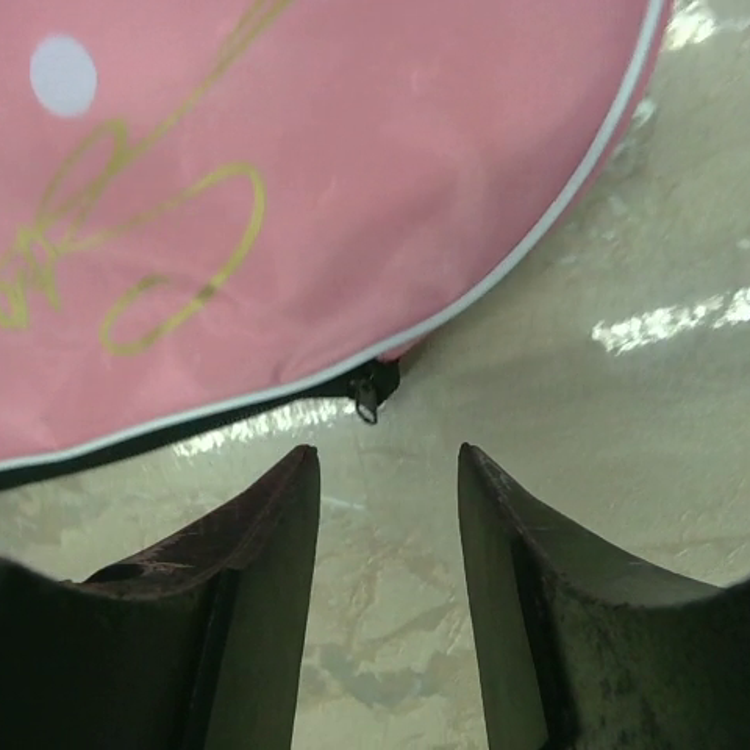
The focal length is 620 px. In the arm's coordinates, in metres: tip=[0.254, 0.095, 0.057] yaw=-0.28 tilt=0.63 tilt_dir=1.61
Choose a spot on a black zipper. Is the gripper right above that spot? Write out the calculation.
Black zipper: at (371, 383)
Spot straight below the gripper: (422, 400)
Error right in the image ≈ -0.013 m
Error up in the image ≈ 0.009 m
Image right, in the arm's axes = (cos(yaw), sin(yaw)) = (cos(-0.28), sin(-0.28)) = (0.961, -0.276)
Image up, in the arm's axes = (-sin(yaw), cos(yaw)) = (0.276, 0.961)
Move = error right * image right + error up * image up = -0.013 * (0.961, -0.276) + 0.009 * (0.276, 0.961) = (-0.010, 0.012) m
Target = tip + move = (0.254, 0.095) + (-0.010, 0.012) = (0.244, 0.107) m
Distance to move = sqrt((-0.010)^2 + 0.012^2) = 0.016 m
Lined up (within 0.02 m)? 0.016 < 0.02, so yes
